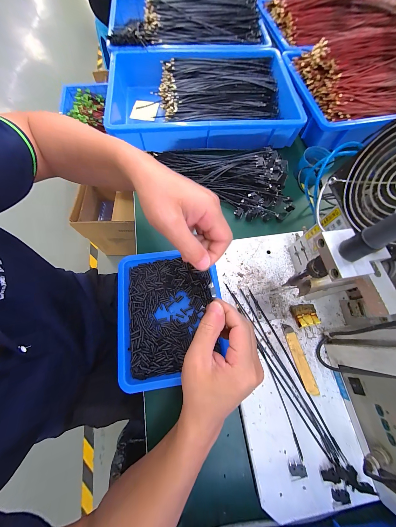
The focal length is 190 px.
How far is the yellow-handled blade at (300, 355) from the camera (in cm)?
30.1
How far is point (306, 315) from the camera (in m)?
0.311
